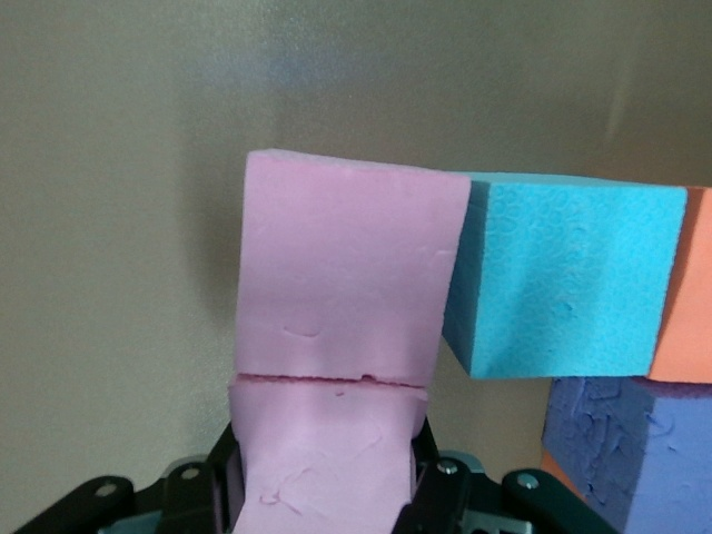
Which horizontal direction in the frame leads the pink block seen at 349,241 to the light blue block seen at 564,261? Right.
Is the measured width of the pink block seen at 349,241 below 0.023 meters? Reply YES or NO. NO.
